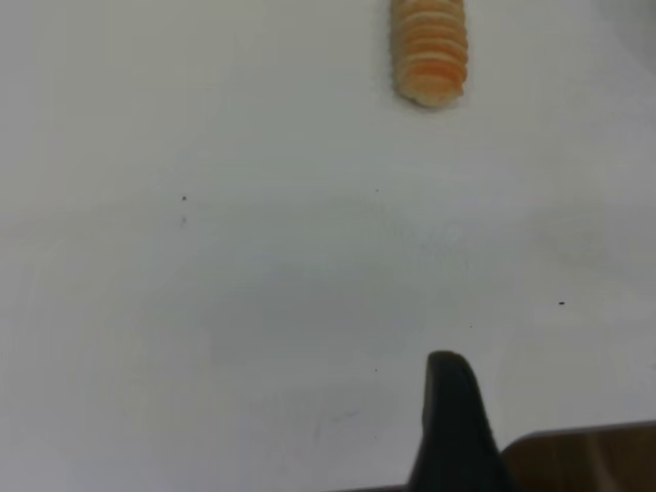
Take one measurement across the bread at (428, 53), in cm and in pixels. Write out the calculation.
True size: about 6.5 cm
Edges: (392, 53), (466, 53)
Size in pixels = 466 - 392 = 74 px
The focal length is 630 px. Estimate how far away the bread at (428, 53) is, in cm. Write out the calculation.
Distance = focal length * true size / size in pixels = 630 * 6.5 / 74 = 55.3 cm
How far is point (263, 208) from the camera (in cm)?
50.4
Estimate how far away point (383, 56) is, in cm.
57.8
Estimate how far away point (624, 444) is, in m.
0.422
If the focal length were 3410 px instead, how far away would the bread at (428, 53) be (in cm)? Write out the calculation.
Distance = focal length * true size / size in pixels = 3410 * 6.5 / 74 = 299.5 cm
